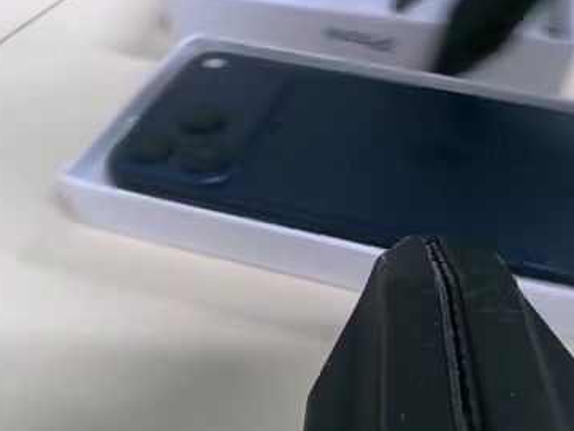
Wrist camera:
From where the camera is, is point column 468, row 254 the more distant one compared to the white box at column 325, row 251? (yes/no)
no
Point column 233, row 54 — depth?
about 23.9 cm
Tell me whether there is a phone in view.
Yes, there is.
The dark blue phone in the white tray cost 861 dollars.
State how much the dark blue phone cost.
The dark blue phone cost 861 dollars.
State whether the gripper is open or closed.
The gripper is open.
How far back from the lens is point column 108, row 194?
about 19.6 cm
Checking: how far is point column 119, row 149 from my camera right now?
about 20.4 cm
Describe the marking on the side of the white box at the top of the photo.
It has blurry grey lettering on its side.
